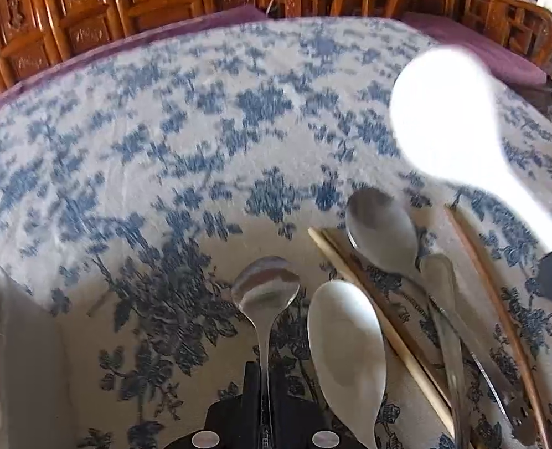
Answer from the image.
I'd like the distance from the camera to the white spoon at (346, 348).
[A] 0.09m
[B] 0.07m
[C] 0.13m
[C]
Check whether the distance from the camera to the steel spoon at (265, 292) exceeds 0.06m.
[A] No
[B] Yes
[B]
How far away from the viewer does the spot at pixel (459, 137) sit?
[A] 0.19m
[B] 0.10m
[B]
Depth estimate for the big ladle at (448, 126), please.
[A] 0.19m
[B] 0.34m
[C] 0.10m
[C]
